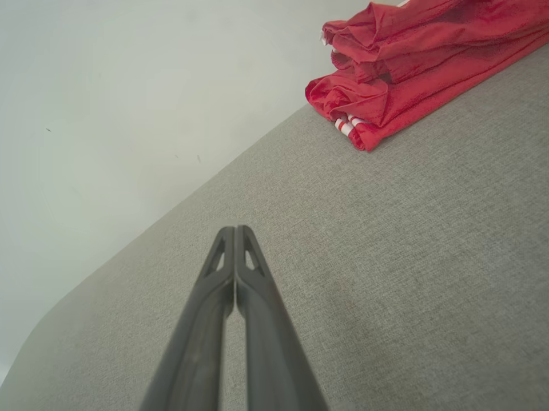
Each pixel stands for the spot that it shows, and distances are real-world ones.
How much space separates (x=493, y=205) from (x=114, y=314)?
37.9cm

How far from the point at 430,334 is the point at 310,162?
198 mm

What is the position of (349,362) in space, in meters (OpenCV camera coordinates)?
(0.042, 0.088, 0.155)

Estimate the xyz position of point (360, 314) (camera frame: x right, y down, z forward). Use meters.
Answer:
(0.051, 0.065, 0.170)

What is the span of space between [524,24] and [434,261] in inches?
7.73

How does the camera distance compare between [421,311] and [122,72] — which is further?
[122,72]

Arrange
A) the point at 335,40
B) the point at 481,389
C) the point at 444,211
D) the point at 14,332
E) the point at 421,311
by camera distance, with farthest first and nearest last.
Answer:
1. the point at 14,332
2. the point at 335,40
3. the point at 444,211
4. the point at 421,311
5. the point at 481,389

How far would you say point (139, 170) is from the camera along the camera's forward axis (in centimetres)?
61.9

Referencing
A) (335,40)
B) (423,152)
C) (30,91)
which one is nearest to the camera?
(423,152)

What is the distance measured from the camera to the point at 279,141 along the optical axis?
39.8 cm

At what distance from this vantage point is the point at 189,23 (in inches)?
20.01

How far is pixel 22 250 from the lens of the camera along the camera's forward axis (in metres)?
0.667

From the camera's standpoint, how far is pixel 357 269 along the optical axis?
0.629 ft

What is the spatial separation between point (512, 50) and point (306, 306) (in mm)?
256

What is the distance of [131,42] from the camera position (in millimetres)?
505

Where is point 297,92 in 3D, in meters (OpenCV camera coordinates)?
(0.043, -0.227, 0.595)

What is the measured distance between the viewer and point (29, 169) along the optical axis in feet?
1.891

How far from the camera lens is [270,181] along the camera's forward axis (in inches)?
12.91

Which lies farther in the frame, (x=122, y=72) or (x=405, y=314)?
(x=122, y=72)

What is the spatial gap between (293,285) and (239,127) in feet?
1.538

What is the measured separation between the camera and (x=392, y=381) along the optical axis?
0.140 meters

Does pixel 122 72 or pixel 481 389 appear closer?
pixel 481 389

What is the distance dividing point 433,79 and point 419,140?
5.5cm
